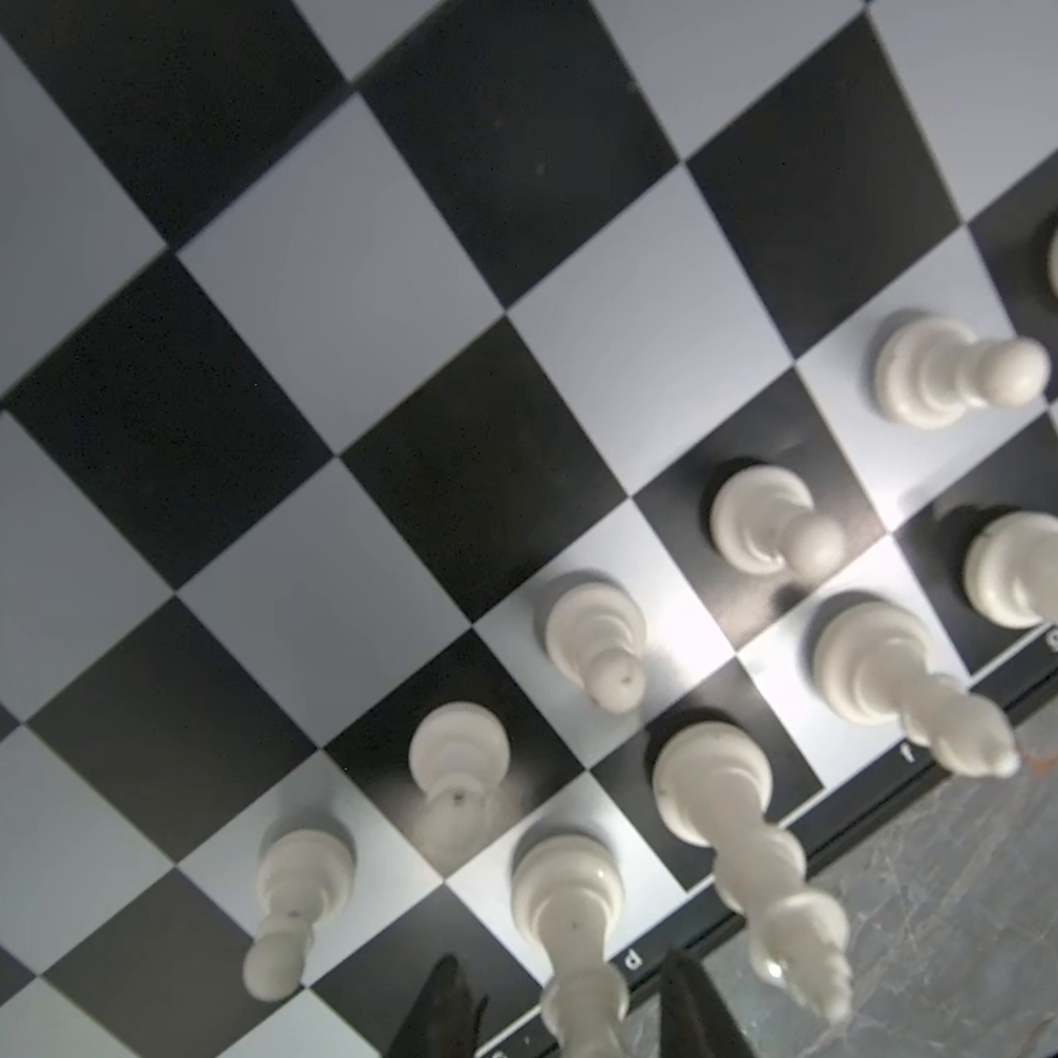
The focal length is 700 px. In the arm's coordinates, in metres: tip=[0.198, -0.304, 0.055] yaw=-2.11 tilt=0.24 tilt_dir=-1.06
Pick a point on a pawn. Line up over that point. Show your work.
Pawn: at (459, 756)
Spot straight below the gripper: (548, 892)
Gap right in the image ≈ -0.013 m
Gap up in the image ≈ 0.022 m
Image right, in the arm's axes = (cos(yaw), sin(yaw)) = (cos(-2.11), sin(-2.11)) = (-0.513, -0.858)
Image up, in the arm's axes = (-sin(yaw), cos(yaw)) = (0.858, -0.513)
Move = gap right · image right + gap up · image up = -0.013 · (-0.513, -0.858) + 0.022 · (0.858, -0.513) = (0.026, 0.000) m
New position = tip + move = (0.198, -0.304) + (0.026, 0.000) = (0.224, -0.304) m
Distance to move = √(0.026² + 0.000²) = 0.026 m
Already lined up (within 0.02 m)? 0.026 ≥ 0.02, so no
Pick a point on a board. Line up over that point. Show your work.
Board: at (113, 381)
Spot straight below the gripper: (548, 892)
Gap right in the image ≈ -0.059 m
Gap up in the image ≈ 0.074 m
Image right, in the arm's axes = (cos(yaw), sin(yaw)) = (cos(-2.11), sin(-2.11)) = (-0.513, -0.858)
Image up, in the arm's axes = (-sin(yaw), cos(yaw)) = (0.858, -0.513)
Move = gap right · image right + gap up · image up = -0.059 · (-0.513, -0.858) + 0.074 · (0.858, -0.513) = (0.094, 0.013) m
New position = tip + move = (0.198, -0.304) + (0.094, 0.013) = (0.292, -0.291) m
Distance to move = √(0.094² + 0.013²) = 0.095 m
Already lined up (within 0.02 m)? 0.095 ≥ 0.02, so no
